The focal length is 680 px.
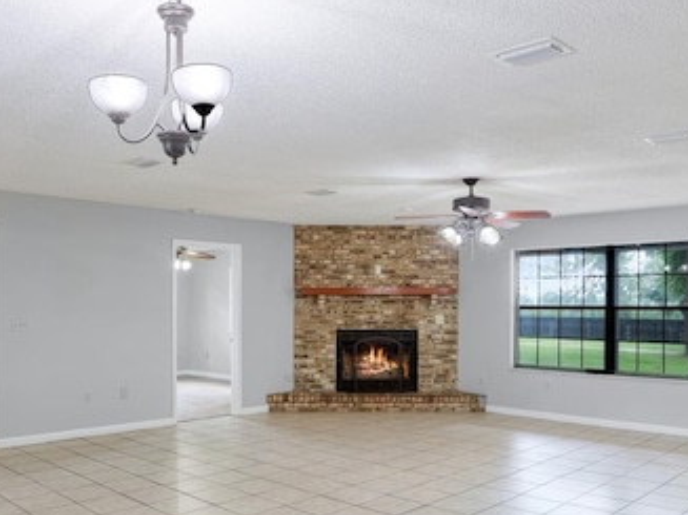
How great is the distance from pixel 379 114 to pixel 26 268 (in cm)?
440

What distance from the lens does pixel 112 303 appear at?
7.26m

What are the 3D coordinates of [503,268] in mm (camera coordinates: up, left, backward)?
(-152, -2022, -8816)

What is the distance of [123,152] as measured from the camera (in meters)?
4.89

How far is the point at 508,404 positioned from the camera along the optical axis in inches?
340

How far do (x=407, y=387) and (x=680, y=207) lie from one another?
12.8 ft

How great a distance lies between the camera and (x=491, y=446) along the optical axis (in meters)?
6.60

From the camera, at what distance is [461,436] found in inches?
280

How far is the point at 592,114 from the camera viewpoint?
3995 millimetres

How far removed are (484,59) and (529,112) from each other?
0.90m

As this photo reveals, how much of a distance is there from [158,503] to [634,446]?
15.1 ft

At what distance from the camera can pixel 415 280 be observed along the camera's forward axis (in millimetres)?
9127

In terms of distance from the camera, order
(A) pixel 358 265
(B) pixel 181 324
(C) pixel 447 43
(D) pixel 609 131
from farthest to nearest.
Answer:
(B) pixel 181 324 → (A) pixel 358 265 → (D) pixel 609 131 → (C) pixel 447 43

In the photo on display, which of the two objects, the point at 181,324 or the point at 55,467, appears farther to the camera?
the point at 181,324

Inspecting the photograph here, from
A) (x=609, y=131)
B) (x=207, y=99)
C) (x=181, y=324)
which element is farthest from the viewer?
(x=181, y=324)

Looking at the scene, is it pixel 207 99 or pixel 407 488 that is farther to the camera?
pixel 407 488

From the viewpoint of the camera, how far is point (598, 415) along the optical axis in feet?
25.9

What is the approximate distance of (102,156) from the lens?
501 cm

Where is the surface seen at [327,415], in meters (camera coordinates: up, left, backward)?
(-2.01, 0.22, -8.53)

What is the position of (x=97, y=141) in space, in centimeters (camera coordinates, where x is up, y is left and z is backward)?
(77, 166, -457)

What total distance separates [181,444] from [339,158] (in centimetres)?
341

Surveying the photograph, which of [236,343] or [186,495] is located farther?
[236,343]

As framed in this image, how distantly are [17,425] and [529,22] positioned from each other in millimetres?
5953
